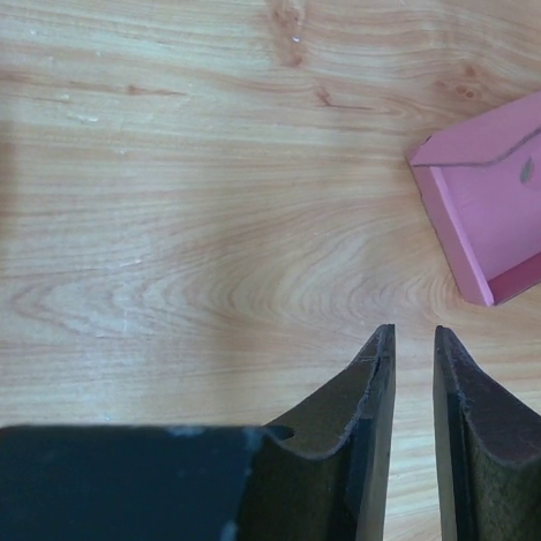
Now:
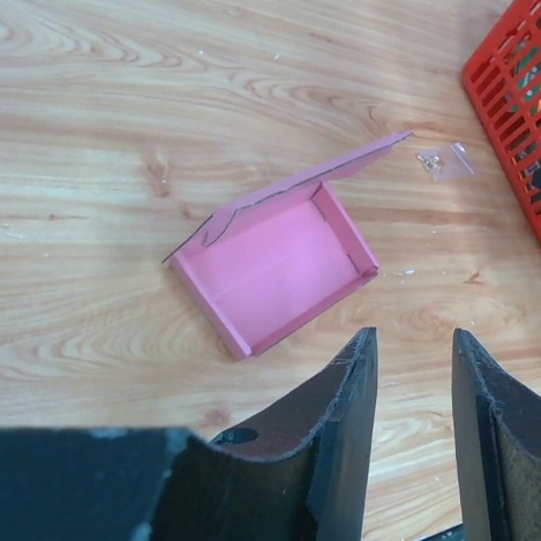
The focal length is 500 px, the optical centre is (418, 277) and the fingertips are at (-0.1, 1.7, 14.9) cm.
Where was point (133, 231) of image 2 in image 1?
[247, 121]
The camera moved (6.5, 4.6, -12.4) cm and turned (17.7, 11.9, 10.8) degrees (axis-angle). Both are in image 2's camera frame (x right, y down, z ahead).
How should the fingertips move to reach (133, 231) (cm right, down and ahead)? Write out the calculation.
Same point in image 1: (247, 121)
Lens distortion: small
Without the rotation = (247, 121) rotated by (-17.7, -11.9, -10.8) degrees = (116, 319)
Disparity in y = 319 - 231 = 88 px
Pixels from centre = 319 - 277 = 42 px
Depth = (focal length * move down - pixels from centre * move ahead) / disparity = (500 * 4.6 - 42 * (-12.4)) / 88 = (2300 - (-520.8)) / 88 = 2820.8 / 88 = 32.1 cm
Right of the camera ≈ -18.5 cm
Down from the camera ≈ -3.0 cm
From the fingertips = (right, down, depth) - fingertips = (-18.5, -3.0, 32.1) - (-0.1, 1.7, 14.9) = (-18.4, -4.7, 17.2) cm
Would the fingertips close on that exact spot? no
